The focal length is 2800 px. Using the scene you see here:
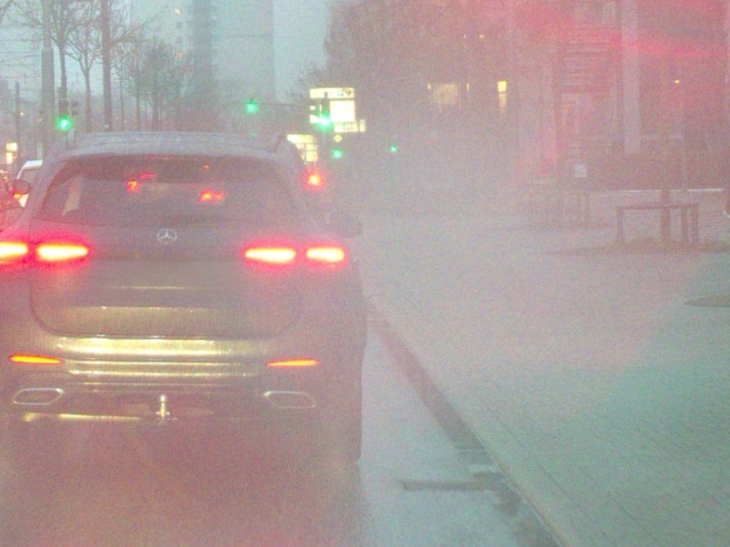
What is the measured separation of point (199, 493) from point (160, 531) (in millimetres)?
237

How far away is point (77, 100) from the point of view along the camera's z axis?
12.3 metres

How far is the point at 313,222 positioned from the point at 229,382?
0.79 metres

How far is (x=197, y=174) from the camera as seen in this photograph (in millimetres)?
12367

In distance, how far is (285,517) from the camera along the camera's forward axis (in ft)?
40.6

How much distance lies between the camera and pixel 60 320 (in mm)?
12335

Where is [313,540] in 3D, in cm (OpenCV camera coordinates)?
(-23, 116, 1235)

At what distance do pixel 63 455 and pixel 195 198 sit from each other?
126cm

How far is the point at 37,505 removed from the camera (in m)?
12.3

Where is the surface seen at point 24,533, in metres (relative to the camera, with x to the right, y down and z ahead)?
(-1.48, 1.13, 12.20)

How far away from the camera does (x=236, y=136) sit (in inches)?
486

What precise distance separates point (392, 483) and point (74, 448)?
1.41 meters

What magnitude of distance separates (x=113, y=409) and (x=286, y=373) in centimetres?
78

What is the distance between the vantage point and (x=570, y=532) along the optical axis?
36.8 ft

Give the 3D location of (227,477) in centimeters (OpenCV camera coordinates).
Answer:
(-61, 90, 1238)

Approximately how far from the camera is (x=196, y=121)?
40.7 ft

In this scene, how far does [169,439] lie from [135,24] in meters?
1.83

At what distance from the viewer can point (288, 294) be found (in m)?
12.4
